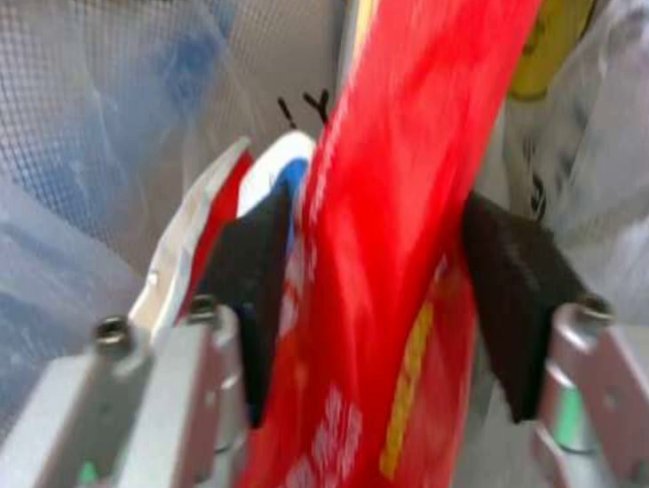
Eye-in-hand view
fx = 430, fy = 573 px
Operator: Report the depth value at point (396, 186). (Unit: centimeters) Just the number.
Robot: 11.2
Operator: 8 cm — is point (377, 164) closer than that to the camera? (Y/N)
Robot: N.
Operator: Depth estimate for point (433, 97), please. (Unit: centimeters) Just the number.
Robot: 10.8
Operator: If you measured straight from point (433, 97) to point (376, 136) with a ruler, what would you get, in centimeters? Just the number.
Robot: 1.6
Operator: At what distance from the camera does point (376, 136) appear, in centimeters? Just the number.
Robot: 11.0
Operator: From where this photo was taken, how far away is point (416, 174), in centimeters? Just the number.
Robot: 11.1
